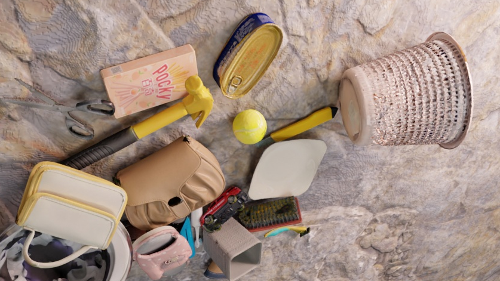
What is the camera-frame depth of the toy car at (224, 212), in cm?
119.5
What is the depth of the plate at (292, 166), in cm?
118.8
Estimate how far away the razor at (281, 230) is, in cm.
136.6
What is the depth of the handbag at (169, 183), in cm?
104.4
